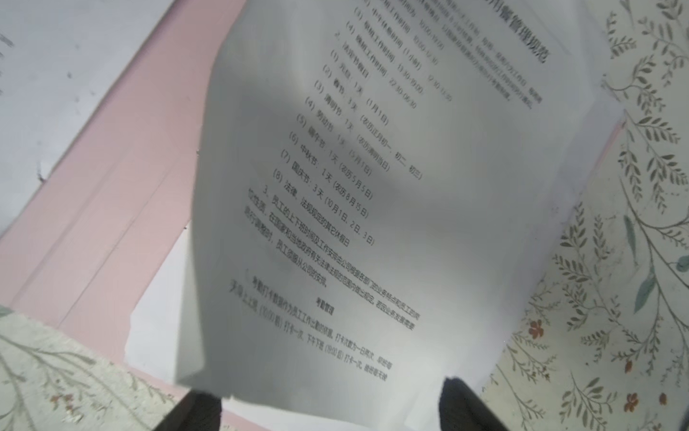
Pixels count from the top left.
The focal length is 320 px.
Could you estimate how far the spot at [16, 236] is from the camera?
Answer: Approximately 0.145 m
Please tell me whether the spot at [656, 155] or the spot at [424, 332] is farther from the camera.
Answer: The spot at [656, 155]
Which is nearest the camera out of the spot at [225, 113] and the spot at [372, 368]?
Answer: The spot at [225, 113]
Which one is closer to the lens, the spot at [564, 96] or the spot at [39, 229], in this image?
Answer: The spot at [39, 229]
